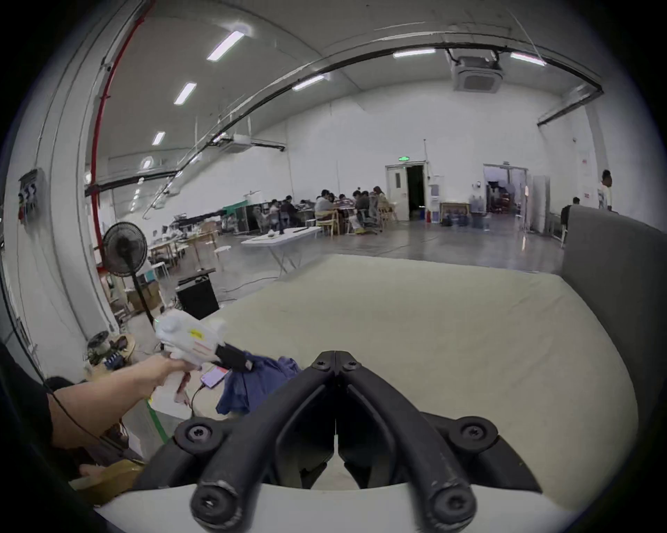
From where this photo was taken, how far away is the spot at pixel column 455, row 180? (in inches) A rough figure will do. Maybe 209in.
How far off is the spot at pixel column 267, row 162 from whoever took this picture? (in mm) Approximately 8221mm.
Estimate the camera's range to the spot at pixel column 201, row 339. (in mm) About 278mm from the camera.
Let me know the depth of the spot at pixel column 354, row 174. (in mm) Looks like 6936mm.
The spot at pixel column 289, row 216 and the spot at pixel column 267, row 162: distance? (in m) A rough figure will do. Close to 4.37m.
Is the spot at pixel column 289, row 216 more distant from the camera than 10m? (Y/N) N
